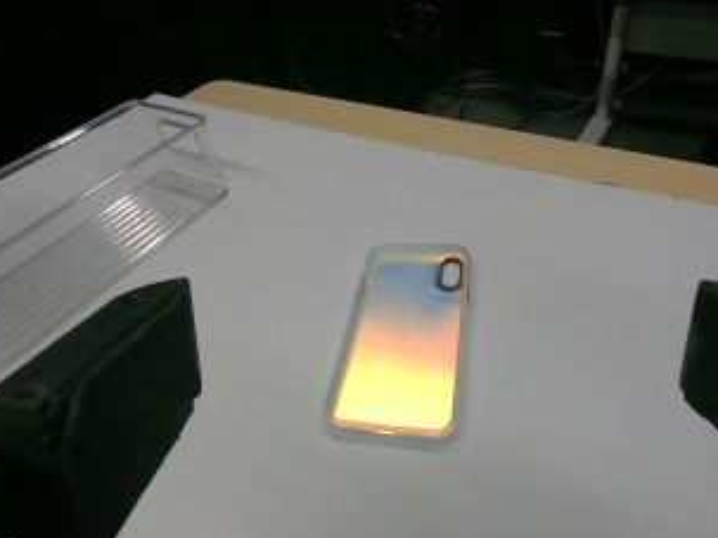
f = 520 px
* **closest between point (579, 65) and point (437, 527):** Point (437, 527).
* **farther object (point (444, 278) | point (610, 501)):** Point (444, 278).
* **point (693, 193) depth value:** 41 centimeters.
* **point (86, 235) vs point (197, 439) farther:** Point (86, 235).
